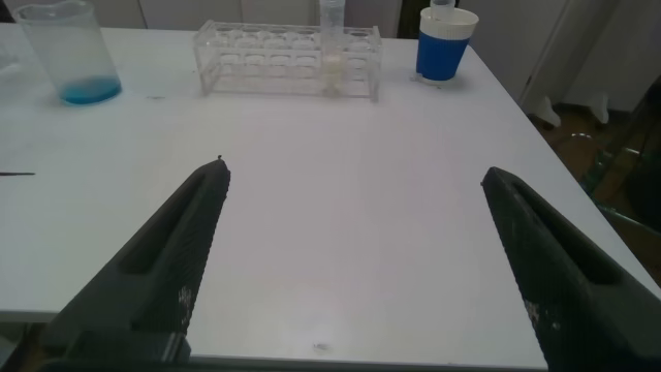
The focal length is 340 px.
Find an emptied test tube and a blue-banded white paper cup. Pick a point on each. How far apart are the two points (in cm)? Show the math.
Emptied test tube: pixel (328, 57), depth ~ 43.4 cm
Blue-banded white paper cup: pixel (446, 34), depth ~ 44.3 cm
Gap across the image ~ 16.0 cm
Depth gap = 44.3 - 43.4 = 0.9 cm
Total distance = sqrt(gap across the image**2 + depth gap**2) = sqrt(16.0**2 + 0.9**2) = 16.0 cm
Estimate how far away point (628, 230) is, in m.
1.18
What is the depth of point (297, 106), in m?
0.44
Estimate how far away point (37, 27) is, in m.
0.36
